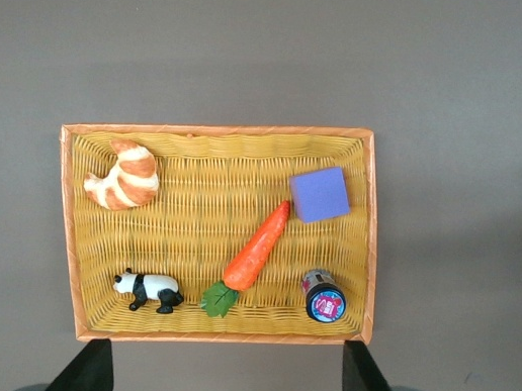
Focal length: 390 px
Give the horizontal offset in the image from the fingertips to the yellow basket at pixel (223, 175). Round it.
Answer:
Left by 3cm.
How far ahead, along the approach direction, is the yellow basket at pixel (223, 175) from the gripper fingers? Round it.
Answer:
~40cm.
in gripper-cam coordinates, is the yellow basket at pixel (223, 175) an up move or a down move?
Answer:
Up.
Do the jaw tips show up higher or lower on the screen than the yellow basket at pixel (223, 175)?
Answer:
Lower.
